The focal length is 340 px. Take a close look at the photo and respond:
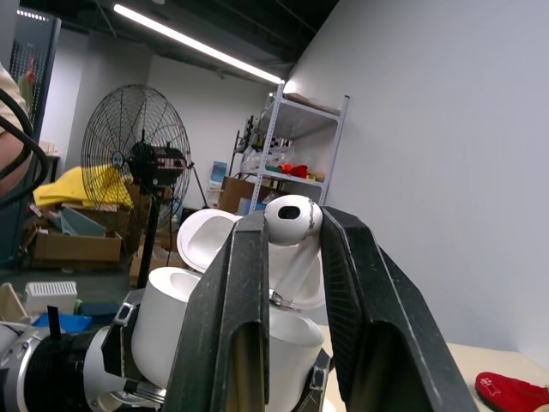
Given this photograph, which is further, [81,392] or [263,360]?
[81,392]

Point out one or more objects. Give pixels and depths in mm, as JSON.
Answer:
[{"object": "earbud", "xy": [292, 220], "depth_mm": 97}]

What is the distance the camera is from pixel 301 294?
0.129m

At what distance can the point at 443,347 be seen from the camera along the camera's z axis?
0.188ft

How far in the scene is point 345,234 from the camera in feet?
0.250

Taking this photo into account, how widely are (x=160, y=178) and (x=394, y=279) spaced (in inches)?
46.72

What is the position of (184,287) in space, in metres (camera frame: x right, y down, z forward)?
(-0.033, 0.032, 0.131)

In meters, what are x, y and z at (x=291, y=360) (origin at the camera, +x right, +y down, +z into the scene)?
(0.007, 0.050, 0.109)

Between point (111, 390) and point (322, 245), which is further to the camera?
point (111, 390)

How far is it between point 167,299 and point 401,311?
9.1cm

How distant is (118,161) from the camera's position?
45.51 inches

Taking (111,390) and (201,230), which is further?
(111,390)

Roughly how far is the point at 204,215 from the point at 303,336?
2.62 inches

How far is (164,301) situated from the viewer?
126 mm

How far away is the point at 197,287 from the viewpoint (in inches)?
2.67

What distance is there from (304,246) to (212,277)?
0.142 ft

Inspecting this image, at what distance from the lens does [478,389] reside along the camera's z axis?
23.26 inches

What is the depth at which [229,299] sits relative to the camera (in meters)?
0.062
